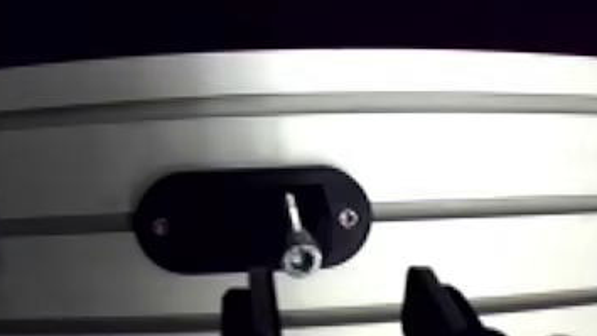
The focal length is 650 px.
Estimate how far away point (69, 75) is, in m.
0.276
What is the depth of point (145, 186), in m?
0.288
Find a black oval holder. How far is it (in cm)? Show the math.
Location: (208, 220)
Edges: (130, 220), (373, 220)
Apparent size = 373 - 130 = 243 px
Actual size ≈ 10.6 cm
Distance = focal length × actual size / apparent size = 650 × 10.6 / 243 = 28.4 cm
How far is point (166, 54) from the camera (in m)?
0.275
